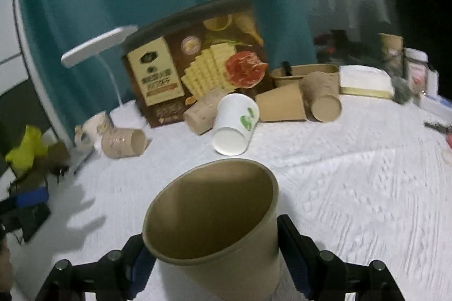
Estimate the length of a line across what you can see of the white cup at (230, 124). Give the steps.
Real size ~ 6.1 cm
Edges: (215, 121), (254, 129)
Size in the image = sqrt((254 - 215)**2 + (129 - 121)**2) = 40 px
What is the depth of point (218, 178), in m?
0.124
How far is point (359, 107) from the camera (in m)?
0.294
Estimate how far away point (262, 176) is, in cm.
10.2
